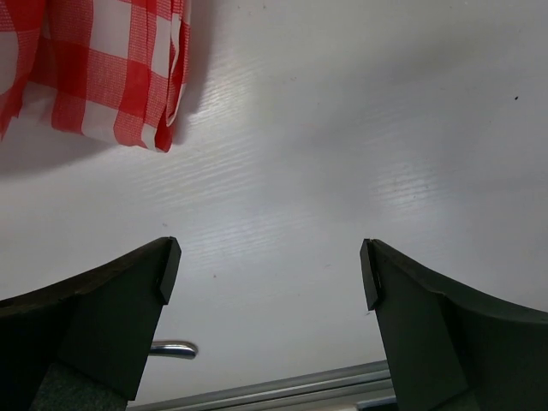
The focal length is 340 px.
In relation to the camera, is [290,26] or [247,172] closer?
[290,26]

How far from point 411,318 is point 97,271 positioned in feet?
0.315

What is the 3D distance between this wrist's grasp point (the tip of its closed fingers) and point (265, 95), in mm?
123

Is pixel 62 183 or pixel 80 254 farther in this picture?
pixel 80 254

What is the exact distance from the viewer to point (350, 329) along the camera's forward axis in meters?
0.309

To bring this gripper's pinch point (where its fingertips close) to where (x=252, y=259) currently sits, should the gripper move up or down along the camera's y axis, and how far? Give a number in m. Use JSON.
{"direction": "down", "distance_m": 0.028}

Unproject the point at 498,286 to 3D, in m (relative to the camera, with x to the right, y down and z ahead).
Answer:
(0.184, 0.071, 0.282)

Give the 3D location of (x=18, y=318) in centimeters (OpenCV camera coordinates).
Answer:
(-5.1, 2.2, 6.5)

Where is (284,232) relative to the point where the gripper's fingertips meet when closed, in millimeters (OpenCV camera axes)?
(8, 5, 124)

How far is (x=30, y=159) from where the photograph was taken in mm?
258

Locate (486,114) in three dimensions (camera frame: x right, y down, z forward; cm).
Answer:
(14.0, -6.1, 22.8)

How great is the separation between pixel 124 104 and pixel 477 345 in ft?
0.751

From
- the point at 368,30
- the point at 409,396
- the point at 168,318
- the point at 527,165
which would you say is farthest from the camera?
the point at 168,318

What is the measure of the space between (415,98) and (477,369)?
0.198 meters

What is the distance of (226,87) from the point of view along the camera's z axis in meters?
0.230

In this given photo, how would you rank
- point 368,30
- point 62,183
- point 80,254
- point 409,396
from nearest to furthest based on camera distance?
1. point 409,396
2. point 368,30
3. point 62,183
4. point 80,254

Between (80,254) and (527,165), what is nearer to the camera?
(527,165)

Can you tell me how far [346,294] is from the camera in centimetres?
29.4

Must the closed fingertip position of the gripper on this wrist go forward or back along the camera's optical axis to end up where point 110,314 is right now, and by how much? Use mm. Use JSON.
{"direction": "back", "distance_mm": 52}

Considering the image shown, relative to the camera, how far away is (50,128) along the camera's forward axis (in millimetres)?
247

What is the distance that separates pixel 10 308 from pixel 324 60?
8.15 inches

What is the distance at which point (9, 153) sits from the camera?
0.256 metres

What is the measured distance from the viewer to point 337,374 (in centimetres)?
33.3

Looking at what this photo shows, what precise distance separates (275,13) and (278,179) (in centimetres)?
11.1

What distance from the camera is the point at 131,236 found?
0.927ft

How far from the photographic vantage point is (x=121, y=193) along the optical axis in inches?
10.51

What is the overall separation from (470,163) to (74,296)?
25.2 cm
